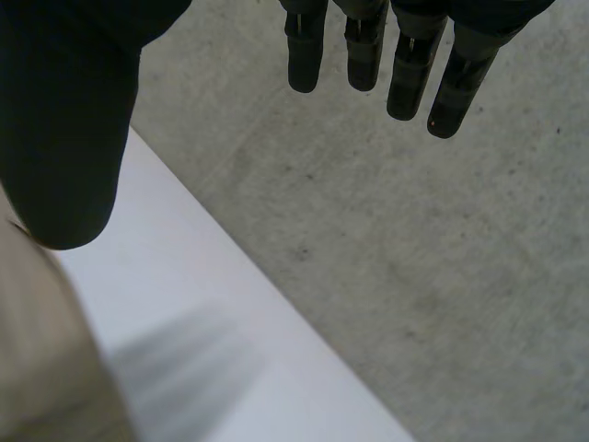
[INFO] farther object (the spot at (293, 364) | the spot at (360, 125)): the spot at (360, 125)
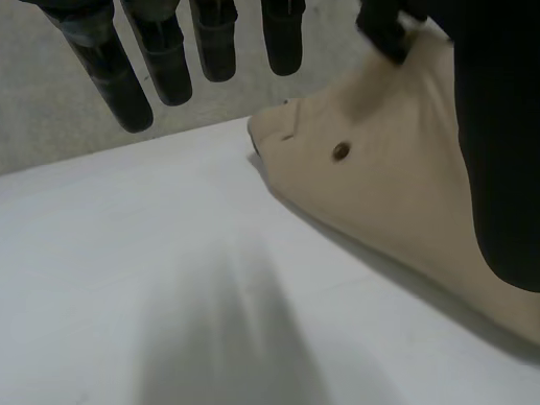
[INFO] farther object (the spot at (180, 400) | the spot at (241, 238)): the spot at (241, 238)
